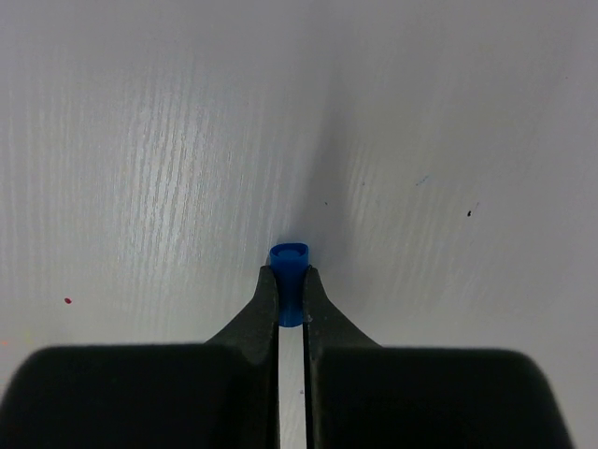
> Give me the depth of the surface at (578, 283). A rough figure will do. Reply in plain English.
Along the camera's viewing axis, the surface at (578, 283) is 16 cm out.
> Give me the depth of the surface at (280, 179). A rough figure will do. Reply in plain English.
Along the camera's viewing axis, the surface at (280, 179) is 14 cm out.
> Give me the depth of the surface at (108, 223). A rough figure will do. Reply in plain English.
Along the camera's viewing axis, the surface at (108, 223) is 14 cm out.
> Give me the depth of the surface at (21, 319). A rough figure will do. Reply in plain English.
Along the camera's viewing axis, the surface at (21, 319) is 16 cm out.
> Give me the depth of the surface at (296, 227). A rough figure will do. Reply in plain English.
Along the camera's viewing axis, the surface at (296, 227) is 15 cm out.
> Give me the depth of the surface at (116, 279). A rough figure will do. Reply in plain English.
Along the camera's viewing axis, the surface at (116, 279) is 15 cm out.
